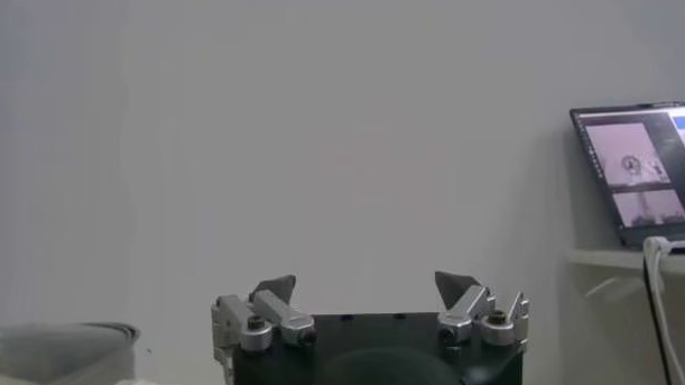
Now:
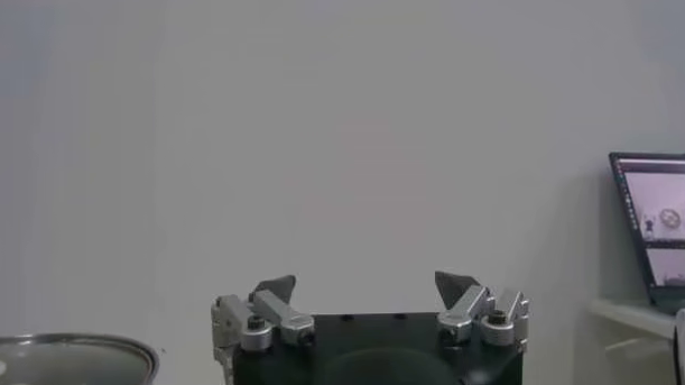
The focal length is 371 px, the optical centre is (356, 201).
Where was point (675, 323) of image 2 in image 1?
[643, 254]
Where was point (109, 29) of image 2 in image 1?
[62, 27]
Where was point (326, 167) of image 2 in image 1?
[299, 147]
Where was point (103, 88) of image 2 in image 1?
[62, 87]
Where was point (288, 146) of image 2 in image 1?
[258, 129]
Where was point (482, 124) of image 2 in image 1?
[447, 91]
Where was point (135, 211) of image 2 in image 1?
[107, 209]
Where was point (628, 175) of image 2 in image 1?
[589, 128]
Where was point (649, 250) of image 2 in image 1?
[615, 196]
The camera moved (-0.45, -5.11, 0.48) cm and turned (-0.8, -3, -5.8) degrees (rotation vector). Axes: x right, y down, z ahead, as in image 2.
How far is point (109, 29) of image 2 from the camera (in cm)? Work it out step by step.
In image 1: (62, 27)
Lens distortion: small
Without the rotation = (62, 27) rotated by (0.8, 3, 5.8) degrees = (109, 0)
Shift in y = 0 - 29 = -29 px
Pixels from centre = 0 - 201 = -201 px
Depth = (focal length · move down - pixels from centre · move ahead) / shift = (371 · (-5.11) - (-201) · 0.48) / (-29) = (-1895.81 - (-96.48)) / (-29) = -1799.33 / (-29) = 62.0 cm
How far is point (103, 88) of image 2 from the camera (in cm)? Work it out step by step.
In image 1: (62, 87)
Lens distortion: small
Without the rotation = (62, 87) rotated by (0.8, 3, 5.8) degrees = (104, 58)
Shift in y = 58 - 88 = -30 px
Pixels from centre = 58 - 201 = -143 px
Depth = (focal length · move down - pixels from centre · move ahead) / shift = (371 · (-5.11) - (-143) · 0.48) / (-30) = (-1895.81 - (-68.64)) / (-30) = -1827.17 / (-30) = 60.9 cm
